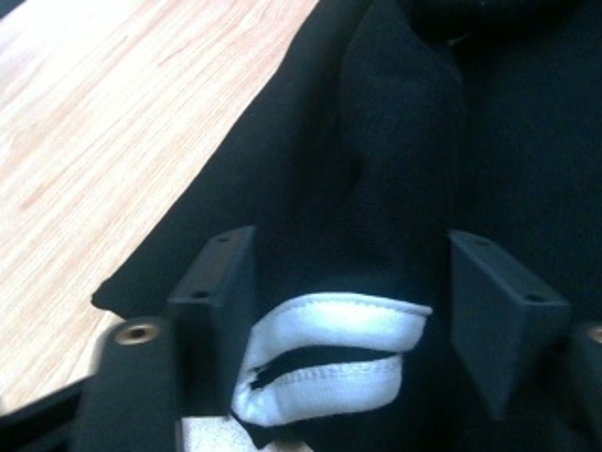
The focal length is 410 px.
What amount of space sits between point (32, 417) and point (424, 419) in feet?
0.251

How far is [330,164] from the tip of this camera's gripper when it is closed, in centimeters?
5.9

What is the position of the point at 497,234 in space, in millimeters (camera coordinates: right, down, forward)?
(59, 3, 121)

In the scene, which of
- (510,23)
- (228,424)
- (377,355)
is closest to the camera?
(377,355)

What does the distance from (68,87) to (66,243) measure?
0.144 meters

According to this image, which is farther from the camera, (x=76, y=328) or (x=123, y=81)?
(x=123, y=81)

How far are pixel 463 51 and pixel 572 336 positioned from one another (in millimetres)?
163

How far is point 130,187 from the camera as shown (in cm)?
20.2

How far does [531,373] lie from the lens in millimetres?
67

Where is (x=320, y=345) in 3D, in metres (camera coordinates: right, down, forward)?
(0.005, 0.027, 0.093)

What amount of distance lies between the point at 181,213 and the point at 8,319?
88mm

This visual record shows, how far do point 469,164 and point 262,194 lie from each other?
0.080 meters

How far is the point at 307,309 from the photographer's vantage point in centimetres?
9.2

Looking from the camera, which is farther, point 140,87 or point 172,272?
point 140,87

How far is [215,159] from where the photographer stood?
19.1 centimetres

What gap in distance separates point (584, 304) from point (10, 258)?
0.233 meters

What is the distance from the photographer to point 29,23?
37.1 centimetres

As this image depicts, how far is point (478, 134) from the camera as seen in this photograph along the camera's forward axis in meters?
0.157

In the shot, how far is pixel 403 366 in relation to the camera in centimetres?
9.5

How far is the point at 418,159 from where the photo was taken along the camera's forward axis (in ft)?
0.352

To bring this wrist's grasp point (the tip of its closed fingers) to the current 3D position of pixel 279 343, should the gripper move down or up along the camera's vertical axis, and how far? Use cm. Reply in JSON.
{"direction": "down", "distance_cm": 2.1}

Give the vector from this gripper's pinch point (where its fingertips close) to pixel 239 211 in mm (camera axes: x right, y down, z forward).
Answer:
(-37, -12, 51)

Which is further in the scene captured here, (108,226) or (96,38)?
(96,38)

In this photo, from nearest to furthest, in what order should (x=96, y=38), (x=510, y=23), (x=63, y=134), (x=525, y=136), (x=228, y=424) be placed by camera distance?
(x=228, y=424) → (x=525, y=136) → (x=510, y=23) → (x=63, y=134) → (x=96, y=38)

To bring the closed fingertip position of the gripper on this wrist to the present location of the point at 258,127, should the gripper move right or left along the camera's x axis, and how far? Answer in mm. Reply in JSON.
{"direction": "left", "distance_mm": 32}

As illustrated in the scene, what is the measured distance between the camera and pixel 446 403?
0.092m

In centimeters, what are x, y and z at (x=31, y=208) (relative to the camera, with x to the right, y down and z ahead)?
(-14.3, -0.9, 21.6)
